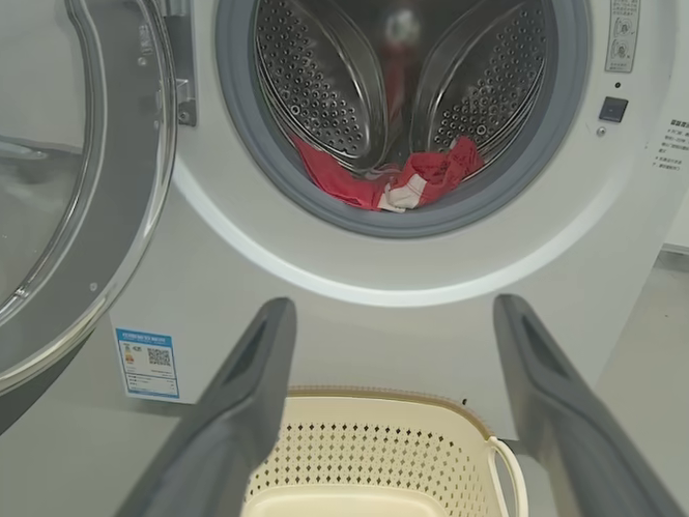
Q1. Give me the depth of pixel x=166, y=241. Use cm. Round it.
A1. 52 centimetres

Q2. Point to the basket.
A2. x=386, y=451

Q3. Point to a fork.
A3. not visible

